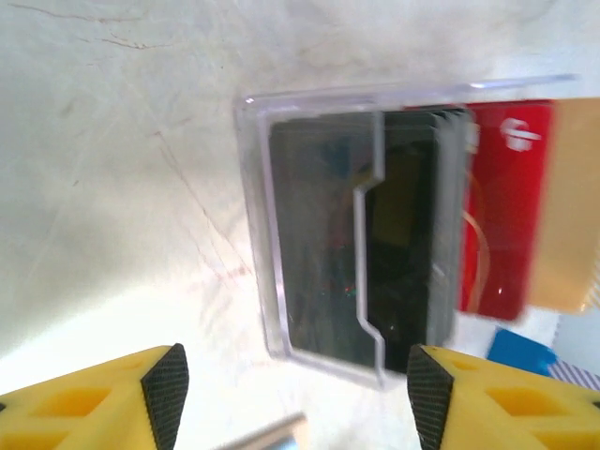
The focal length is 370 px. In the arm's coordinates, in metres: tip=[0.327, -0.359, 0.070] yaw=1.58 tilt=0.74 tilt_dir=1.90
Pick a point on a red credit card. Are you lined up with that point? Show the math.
Red credit card: at (509, 161)
Spot straight below the gripper: (200, 299)
Offset right in the picture ≈ 0.090 m
Offset up in the picture ≈ 0.047 m
Picture right, in the arm's axes = (cos(yaw), sin(yaw)) = (cos(1.58), sin(1.58)) = (-0.009, 1.000)
Picture up, in the arm's axes = (-sin(yaw), cos(yaw)) = (-1.000, -0.009)
Move = offset right * picture right + offset up * picture up = 0.090 * (-0.009, 1.000) + 0.047 * (-1.000, -0.009) = (-0.048, 0.090) m
New position = tip + move = (0.327, -0.359) + (-0.048, 0.090) = (0.279, -0.269) m
Length of the move = sqrt((-0.048)^2 + 0.090^2) = 0.102 m
Lined up (within 0.02 m)? 0.102 >= 0.02, so no
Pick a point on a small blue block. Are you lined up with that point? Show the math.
Small blue block: at (513, 351)
Spot straight below the gripper: (200, 299)
Offset right in the picture ≈ 0.269 m
Offset up in the picture ≈ -0.123 m
Picture right, in the arm's axes = (cos(yaw), sin(yaw)) = (cos(1.58), sin(1.58)) = (-0.009, 1.000)
Picture up, in the arm's axes = (-sin(yaw), cos(yaw)) = (-1.000, -0.009)
Move = offset right * picture right + offset up * picture up = 0.269 * (-0.009, 1.000) + (-0.123) * (-1.000, -0.009) = (0.121, 0.270) m
New position = tip + move = (0.327, -0.359) + (0.121, 0.270) = (0.448, -0.089) m
Length of the move = sqrt(0.121^2 + 0.270^2) = 0.296 m
Lined up (within 0.02 m)? 0.296 >= 0.02, so no
